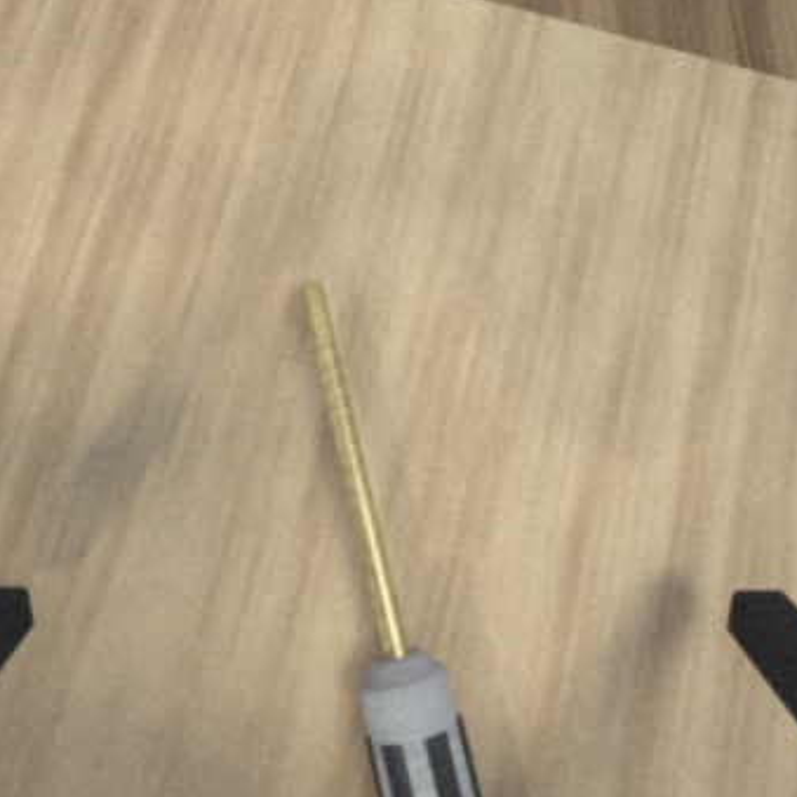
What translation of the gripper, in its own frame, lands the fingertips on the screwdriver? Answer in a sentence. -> Go 3 millimeters to the right, 8 millimeters down and 6 millimeters back.
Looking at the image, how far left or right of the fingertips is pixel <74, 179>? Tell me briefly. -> Roughly 52 millimeters to the left.
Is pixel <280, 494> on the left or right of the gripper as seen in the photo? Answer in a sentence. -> It's left for pixel <280, 494>.
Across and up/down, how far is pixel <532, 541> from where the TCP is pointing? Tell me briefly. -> Approximately 25 millimeters to the right and 2 millimeters up.
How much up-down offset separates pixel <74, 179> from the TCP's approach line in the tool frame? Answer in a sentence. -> That's 57 millimeters up, gripper frame.
